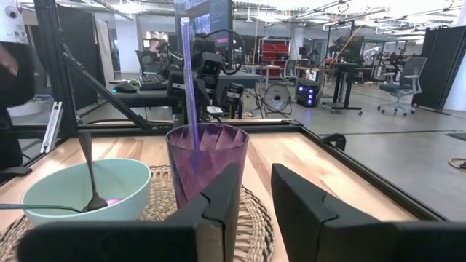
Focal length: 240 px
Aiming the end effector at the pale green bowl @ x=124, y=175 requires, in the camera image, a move down.
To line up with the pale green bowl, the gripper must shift left.
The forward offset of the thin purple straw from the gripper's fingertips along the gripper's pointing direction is 150 mm.
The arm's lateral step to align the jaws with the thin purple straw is 55 mm left.
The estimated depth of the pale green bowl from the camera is 383 mm.
